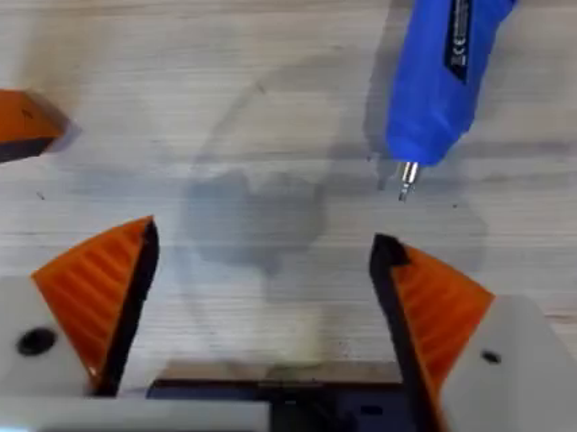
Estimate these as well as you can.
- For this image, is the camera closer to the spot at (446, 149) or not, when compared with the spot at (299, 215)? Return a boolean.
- True
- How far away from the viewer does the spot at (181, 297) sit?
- Around 33.4 cm.
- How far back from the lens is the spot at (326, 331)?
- Around 33.9 cm.
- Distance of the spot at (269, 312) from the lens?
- Around 33.6 cm.
